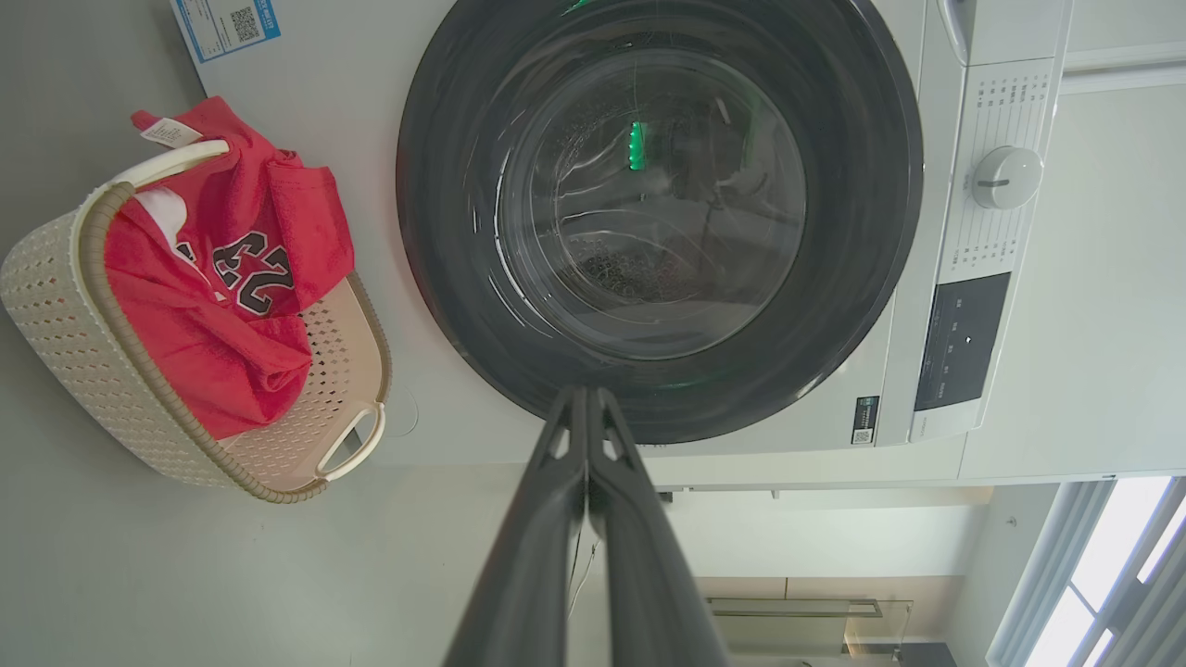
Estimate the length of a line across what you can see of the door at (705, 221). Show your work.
Real size: about 46.3 cm
Endpoints: (399, 221), (902, 221)
Size in the image = 902 - 399 = 503 px
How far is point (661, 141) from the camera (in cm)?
45.7
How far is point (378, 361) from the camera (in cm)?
52.4
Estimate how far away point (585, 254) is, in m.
0.514
